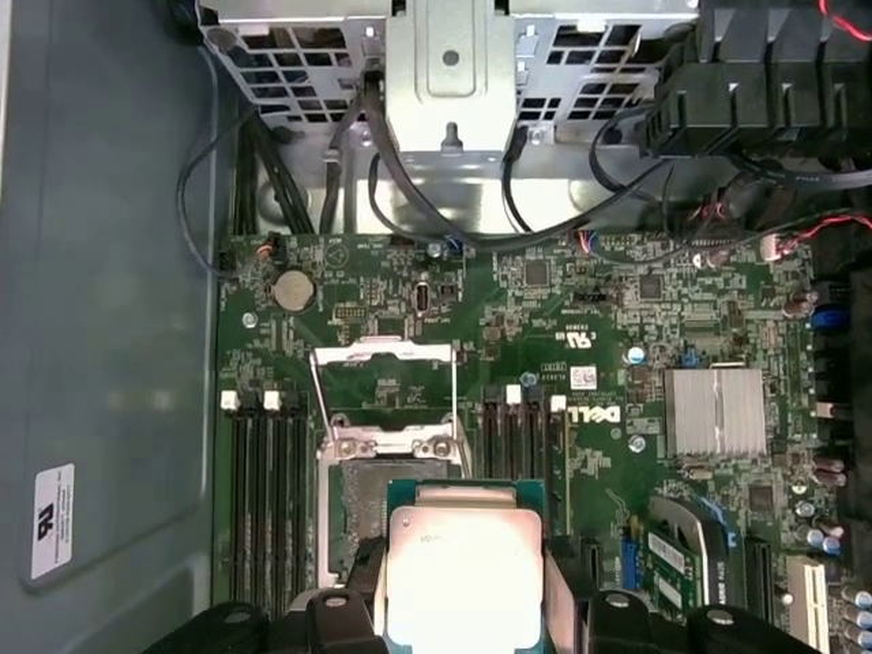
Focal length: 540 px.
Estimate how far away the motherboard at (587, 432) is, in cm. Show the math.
Actual size ≈ 29.7 cm
Edge pixels: (220, 407), (823, 449)
Apparent size = √((823 − 220)² + (449 − 407)²) = 604 px
Distance from the camera = focal length × actual size / apparent size = 540 × 29.7 / 604 = 26.6 cm
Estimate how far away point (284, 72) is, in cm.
24.1
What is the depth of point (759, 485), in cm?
26.6
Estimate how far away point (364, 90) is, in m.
0.219
